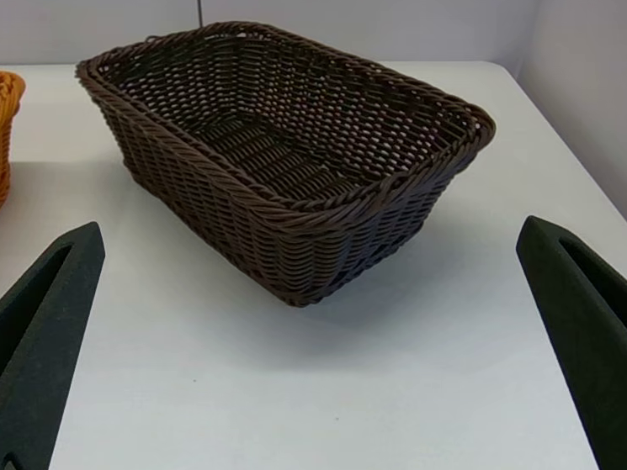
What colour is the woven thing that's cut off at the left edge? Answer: It is orange.
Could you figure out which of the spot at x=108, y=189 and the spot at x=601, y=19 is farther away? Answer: the spot at x=601, y=19
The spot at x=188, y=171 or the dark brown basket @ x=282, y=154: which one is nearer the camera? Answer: the spot at x=188, y=171
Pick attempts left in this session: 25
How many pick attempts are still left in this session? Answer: There are 25 pick attempts left.
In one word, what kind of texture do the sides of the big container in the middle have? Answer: Woven
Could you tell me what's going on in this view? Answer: A large, empty woven basket sits tilted on a pale tabletop, with part of another woven object peeking in at the left edge. Two dark gripper fingers frame the view from either side, and a plain light wall stands behind the table.
